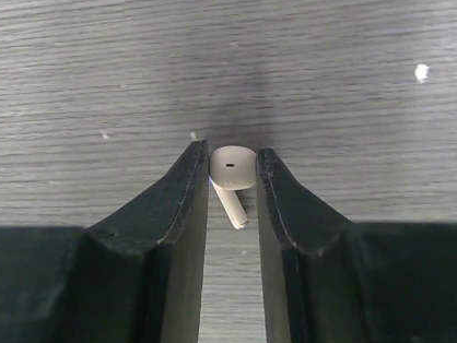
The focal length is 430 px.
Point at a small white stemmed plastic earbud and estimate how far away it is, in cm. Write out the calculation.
Location: (232, 164)
Endpoints: (214, 187), (249, 187)
Apparent size = 249 − 214 = 35 px
Physical size ≈ 1.2 cm
Depth = focal length × physical size / apparent size = 430 × 1.2 / 35 = 14.7 cm
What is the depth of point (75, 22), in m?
0.152
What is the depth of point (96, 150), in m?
0.163
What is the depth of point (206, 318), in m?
0.174
